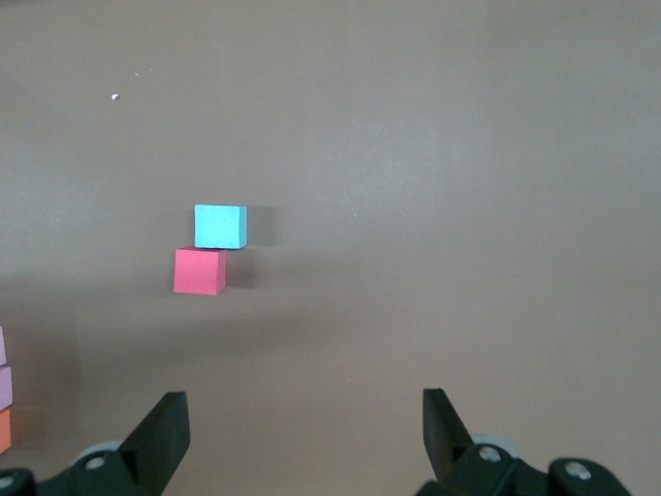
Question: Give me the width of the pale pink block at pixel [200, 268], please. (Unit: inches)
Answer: approximately 2.7 in

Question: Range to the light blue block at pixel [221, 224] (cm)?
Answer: approximately 54.6 cm

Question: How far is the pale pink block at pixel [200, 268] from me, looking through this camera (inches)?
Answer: approximately 21.7 in

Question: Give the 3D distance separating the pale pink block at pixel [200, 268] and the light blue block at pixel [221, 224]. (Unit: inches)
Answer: approximately 2.6 in

